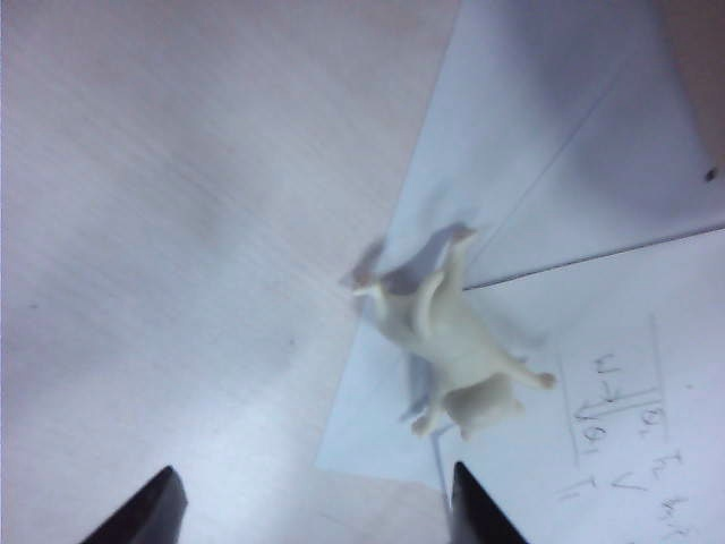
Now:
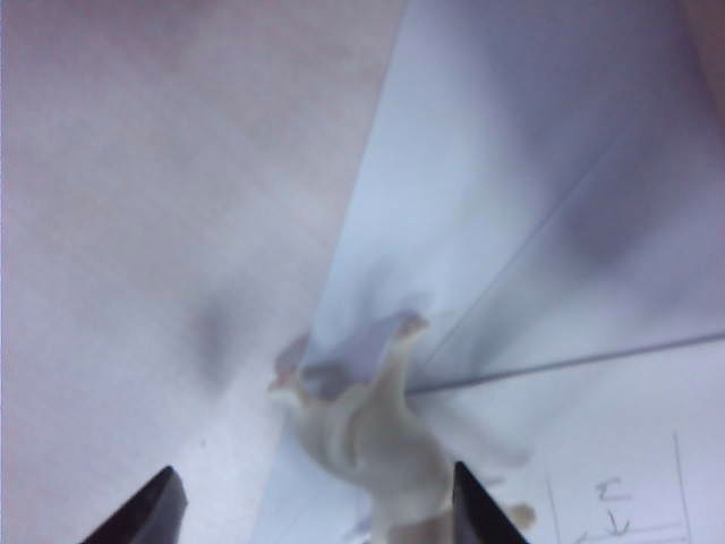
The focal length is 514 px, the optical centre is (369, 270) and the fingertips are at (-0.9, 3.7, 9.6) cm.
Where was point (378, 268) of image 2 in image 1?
[439, 188]
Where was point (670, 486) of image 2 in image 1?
[648, 360]
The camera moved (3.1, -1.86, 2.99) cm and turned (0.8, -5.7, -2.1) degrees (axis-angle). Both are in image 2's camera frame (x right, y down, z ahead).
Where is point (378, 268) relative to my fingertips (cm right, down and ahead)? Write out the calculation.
In image 1: (439, 188)
Lens distortion: small
Corrected for the turn = (439, 188) rotated by (-0.8, 5.7, 2.1) degrees = (495, 197)
Parallax in x = 495 - 378 = 117 px
Pixels from centre = 495 - 369 = 126 px
Depth = (focal length * move right - pixels from centre * move ahead) / parallax = (514 * 3.1 - 126 * 2.99) / 117 = (1593.4 - 376.74) / 117 = 1216.66 / 117 = 10.4 cm
Right of the camera = (x - centre x) * depth / focal length = (378 - 369) * 10.4 / 514 = 0.2 cm
Down from the camera = (y - centre y) * depth / focal length = (268 - 270) * 10.4 / 514 = 0.0 cm
From the fingertips = (right, down, depth) - fingertips = (0.2, 0.0, 10.4) - (-0.9, 3.7, 9.6) = (1.1, -3.7, 0.8) cm
Between the fingers? no
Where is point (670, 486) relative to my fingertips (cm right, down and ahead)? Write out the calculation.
In image 1: (648, 360)
Lens distortion: small
Corrected for the turn = (648, 360) rotated by (-0.8, 5.7, 2.1) degrees = (715, 385)
Parallax in y = 385 - 486 = -101 px
Pixels from centre = 385 - 270 = 115 px
Depth = (focal length * move down - pixels from centre * move ahead) / parallax = (514 * (-1.86) - 115 * 2.99) / (-101) = (-956.04 - 343.85) / (-101) = -1299.89 / (-101) = 12.9 cm
Right of the camera = (x - centre x) * depth / focal length = (670 - 369) * 12.9 / 514 = 7.6 cm
Down from the camera = (y - centre y) * depth / focal length = (486 - 270) * 12.9 / 514 = 5.4 cm
From the fingertips = (right, down, depth) - fingertips = (7.6, 5.4, 12.9) - (-0.9, 3.7, 9.6) = (8.5, 1.7, 3.3) cm
Between the fingers? no
